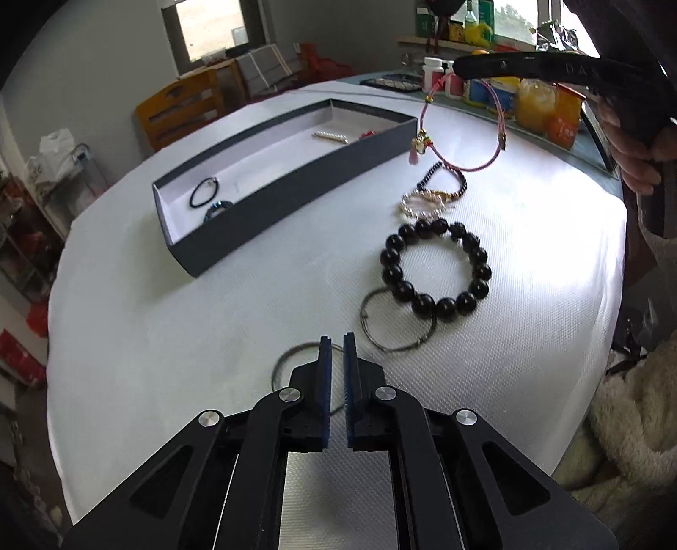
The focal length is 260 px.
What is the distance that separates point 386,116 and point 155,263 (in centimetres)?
32.5

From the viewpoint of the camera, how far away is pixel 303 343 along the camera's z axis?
0.513 ft

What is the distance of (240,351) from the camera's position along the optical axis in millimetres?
157

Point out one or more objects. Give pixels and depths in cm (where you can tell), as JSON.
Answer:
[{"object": "thin silver ring", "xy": [279, 368]}, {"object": "pink cord bracelet", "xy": [465, 167]}, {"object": "black bead bracelet", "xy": [422, 302]}, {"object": "dark box", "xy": [296, 178], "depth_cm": 20.7}]

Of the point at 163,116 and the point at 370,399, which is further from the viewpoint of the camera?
the point at 163,116

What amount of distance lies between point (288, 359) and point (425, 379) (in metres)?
0.082

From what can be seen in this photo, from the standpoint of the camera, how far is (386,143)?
0.250 meters

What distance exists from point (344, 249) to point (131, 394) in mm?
208

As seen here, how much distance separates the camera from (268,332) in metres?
0.163

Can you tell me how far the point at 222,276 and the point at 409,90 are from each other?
566mm

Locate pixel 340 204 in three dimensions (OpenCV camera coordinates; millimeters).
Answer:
(2, -69, 231)

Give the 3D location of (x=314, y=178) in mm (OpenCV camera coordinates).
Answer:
(-22, -91, 220)

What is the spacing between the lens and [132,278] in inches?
8.37

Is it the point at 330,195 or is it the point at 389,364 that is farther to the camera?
the point at 330,195

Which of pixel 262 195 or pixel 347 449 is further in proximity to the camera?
pixel 262 195

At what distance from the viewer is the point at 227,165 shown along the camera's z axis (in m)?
0.306

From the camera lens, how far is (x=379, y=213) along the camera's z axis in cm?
21.8

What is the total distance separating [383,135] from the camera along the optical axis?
238 mm
